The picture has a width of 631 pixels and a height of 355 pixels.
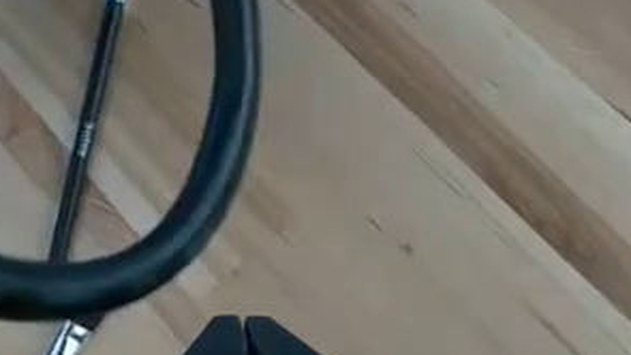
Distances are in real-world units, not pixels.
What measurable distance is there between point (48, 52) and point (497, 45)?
141mm

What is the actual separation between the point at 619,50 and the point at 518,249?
0.070 metres

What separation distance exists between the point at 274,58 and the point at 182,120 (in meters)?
0.035

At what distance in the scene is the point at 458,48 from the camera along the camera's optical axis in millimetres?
226

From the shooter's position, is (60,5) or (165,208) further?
(60,5)

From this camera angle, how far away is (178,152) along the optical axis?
0.209 m

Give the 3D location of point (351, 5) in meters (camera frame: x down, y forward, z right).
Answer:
(-0.054, 0.229, 0.010)

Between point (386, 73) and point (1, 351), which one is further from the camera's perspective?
point (386, 73)

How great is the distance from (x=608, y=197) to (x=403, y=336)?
7.1 centimetres

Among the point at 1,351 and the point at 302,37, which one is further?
the point at 302,37

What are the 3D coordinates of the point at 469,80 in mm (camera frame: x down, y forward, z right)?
(-29, 222, 45)

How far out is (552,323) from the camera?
20.0 centimetres

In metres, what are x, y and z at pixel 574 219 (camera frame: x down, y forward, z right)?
(0.012, 0.210, 0.071)

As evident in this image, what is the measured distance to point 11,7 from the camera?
22.3 cm

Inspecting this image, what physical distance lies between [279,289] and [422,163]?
5.6 centimetres

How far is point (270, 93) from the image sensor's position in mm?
217

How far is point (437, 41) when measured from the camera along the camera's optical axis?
226mm

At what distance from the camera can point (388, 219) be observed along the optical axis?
207 mm

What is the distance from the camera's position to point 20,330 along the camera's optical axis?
189 millimetres

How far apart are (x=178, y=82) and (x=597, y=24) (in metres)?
0.128

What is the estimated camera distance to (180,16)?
22.4 centimetres
